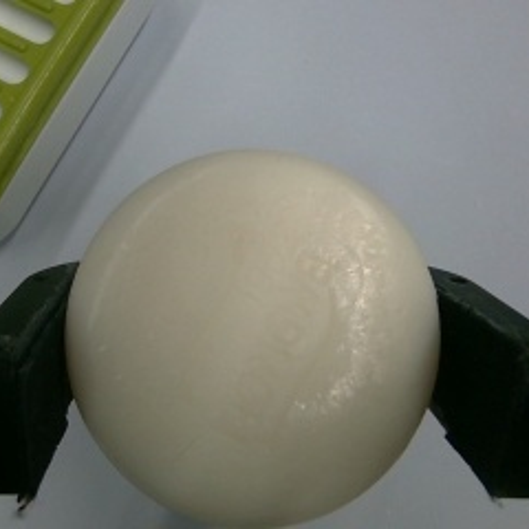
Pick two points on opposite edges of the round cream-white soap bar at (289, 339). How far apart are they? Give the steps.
Actual size ≈ 6.1 cm
Opposite edges: (67, 339), (437, 339)
Apparent size = 437 - 67 = 370 px
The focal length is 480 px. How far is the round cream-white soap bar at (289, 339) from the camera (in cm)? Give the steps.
Depth = focal length * actual size / apparent size = 480 * 6.1 / 370 = 7.9 cm
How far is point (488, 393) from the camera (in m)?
0.073
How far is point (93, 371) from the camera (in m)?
0.076
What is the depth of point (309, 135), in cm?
17.3
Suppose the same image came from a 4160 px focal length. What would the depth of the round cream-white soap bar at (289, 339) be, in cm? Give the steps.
Depth = focal length * actual size / apparent size = 4160 * 6.1 / 370 = 68.6 cm
